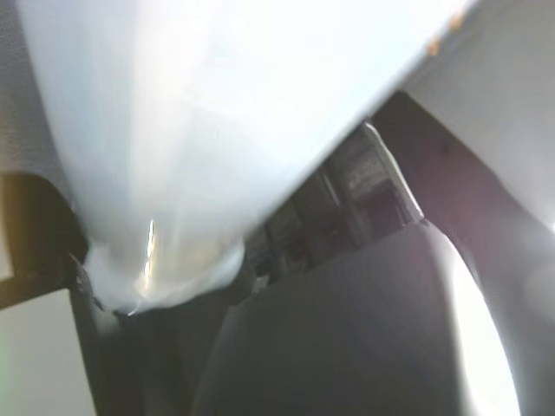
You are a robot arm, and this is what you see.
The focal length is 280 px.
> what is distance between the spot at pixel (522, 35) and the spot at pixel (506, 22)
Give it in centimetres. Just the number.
2.6
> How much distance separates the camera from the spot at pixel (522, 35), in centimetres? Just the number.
32.3
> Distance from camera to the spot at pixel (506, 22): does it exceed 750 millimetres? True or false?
False
